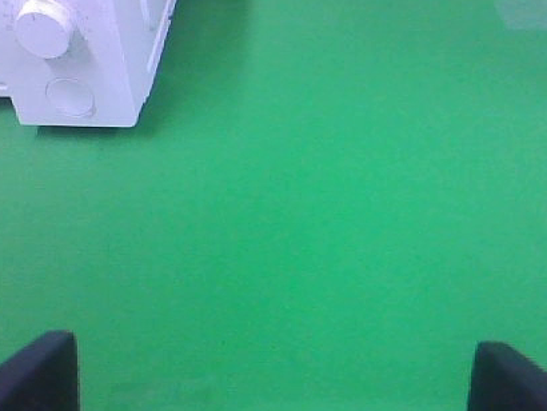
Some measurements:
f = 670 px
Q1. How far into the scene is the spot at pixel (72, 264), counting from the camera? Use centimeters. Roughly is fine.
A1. That's 45 centimeters.

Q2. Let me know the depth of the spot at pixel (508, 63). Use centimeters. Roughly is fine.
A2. I'd say 60 centimeters.

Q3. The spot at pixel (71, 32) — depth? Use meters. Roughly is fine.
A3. Roughly 0.45 meters from the viewpoint.

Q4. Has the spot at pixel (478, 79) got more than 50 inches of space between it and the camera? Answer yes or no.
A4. No.

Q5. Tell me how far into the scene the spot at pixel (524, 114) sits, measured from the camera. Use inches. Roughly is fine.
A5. 22 inches from the camera.

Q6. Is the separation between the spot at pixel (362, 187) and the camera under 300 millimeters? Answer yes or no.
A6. No.

